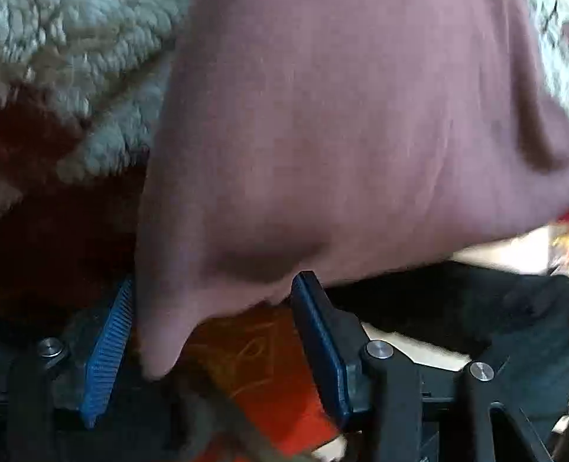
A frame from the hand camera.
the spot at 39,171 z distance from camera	0.074 m
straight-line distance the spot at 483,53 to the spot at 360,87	0.093 m
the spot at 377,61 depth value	0.097 m
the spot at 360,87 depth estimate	0.098 m
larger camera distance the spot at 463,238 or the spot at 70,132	the spot at 463,238
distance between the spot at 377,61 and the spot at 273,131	0.041 m
